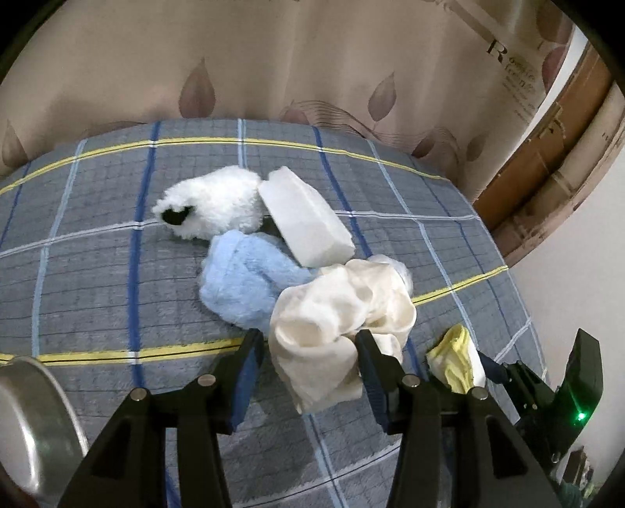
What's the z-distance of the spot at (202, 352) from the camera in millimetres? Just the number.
136
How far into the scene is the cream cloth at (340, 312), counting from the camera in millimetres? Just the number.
113
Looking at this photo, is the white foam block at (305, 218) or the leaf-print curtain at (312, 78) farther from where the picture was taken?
leaf-print curtain
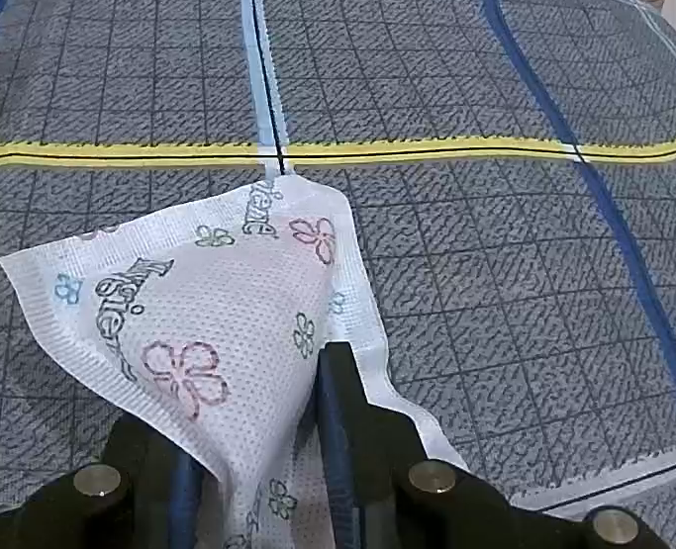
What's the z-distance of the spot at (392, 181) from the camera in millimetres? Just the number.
175
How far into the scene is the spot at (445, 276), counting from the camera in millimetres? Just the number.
158
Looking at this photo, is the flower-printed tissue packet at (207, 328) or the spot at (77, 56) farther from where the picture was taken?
spot at (77, 56)
